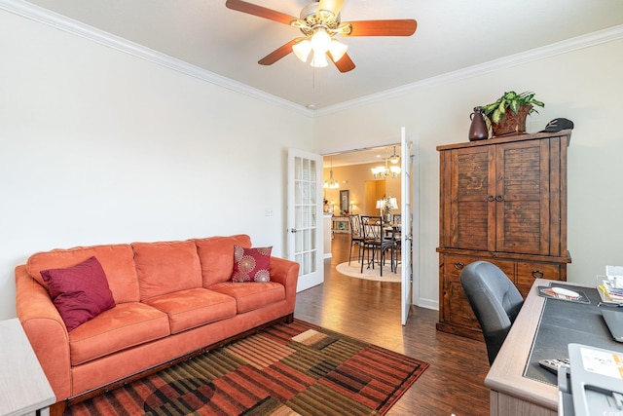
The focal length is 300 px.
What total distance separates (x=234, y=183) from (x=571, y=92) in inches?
152

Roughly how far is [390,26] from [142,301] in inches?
117

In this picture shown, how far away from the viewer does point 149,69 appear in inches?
125

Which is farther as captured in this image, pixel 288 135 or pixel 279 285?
pixel 288 135

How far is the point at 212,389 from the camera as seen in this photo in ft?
7.05

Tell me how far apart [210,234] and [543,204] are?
3517mm

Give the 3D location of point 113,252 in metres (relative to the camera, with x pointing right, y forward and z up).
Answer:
(-1.79, 2.69, -0.41)

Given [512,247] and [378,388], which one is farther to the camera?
[512,247]

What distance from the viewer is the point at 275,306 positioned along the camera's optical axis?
3.16 m

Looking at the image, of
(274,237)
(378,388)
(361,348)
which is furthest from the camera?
(274,237)

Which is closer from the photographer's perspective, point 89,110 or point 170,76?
point 89,110

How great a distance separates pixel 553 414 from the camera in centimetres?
82

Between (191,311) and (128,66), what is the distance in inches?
98.5

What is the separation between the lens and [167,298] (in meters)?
2.67

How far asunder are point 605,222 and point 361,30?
2879 millimetres

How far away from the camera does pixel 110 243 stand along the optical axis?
2881 millimetres

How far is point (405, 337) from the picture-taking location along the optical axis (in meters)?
3.01

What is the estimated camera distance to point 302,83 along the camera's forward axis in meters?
3.89

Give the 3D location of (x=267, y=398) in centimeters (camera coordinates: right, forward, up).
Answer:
(-30, 204, -131)

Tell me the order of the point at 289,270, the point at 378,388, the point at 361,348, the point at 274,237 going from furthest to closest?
1. the point at 274,237
2. the point at 289,270
3. the point at 361,348
4. the point at 378,388

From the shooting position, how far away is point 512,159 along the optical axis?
2805 millimetres

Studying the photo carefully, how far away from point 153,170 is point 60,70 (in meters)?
1.12

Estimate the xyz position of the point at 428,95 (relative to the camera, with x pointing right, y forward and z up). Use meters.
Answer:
(1.51, 3.83, 1.44)
